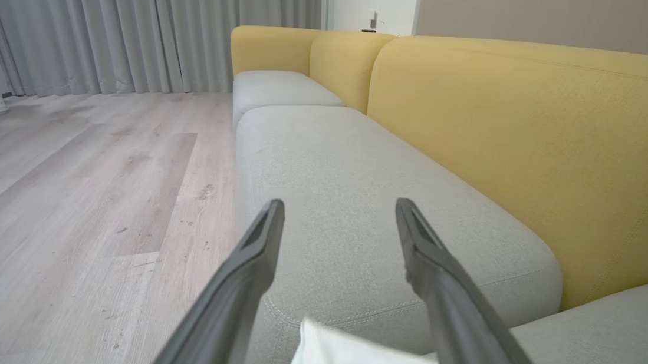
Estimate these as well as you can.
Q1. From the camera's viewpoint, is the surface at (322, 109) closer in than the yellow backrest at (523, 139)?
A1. No

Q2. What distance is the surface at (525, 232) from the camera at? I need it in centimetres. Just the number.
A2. 56.9

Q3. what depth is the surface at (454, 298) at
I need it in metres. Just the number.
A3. 0.064

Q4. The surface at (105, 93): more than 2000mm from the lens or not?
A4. Yes

